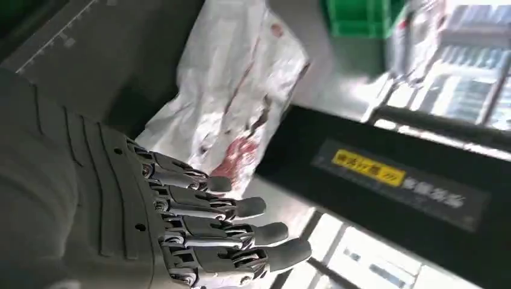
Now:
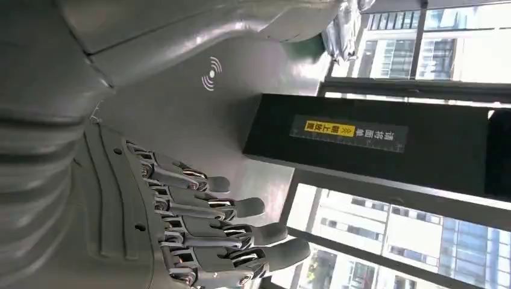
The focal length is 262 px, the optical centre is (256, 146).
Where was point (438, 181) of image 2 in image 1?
out of view
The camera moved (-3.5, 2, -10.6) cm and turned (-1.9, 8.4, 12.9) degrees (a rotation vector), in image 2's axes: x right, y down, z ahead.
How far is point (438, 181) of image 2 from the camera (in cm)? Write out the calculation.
Match in image 1: out of view, so can't triangulate
Depth ≈ 36.5 cm
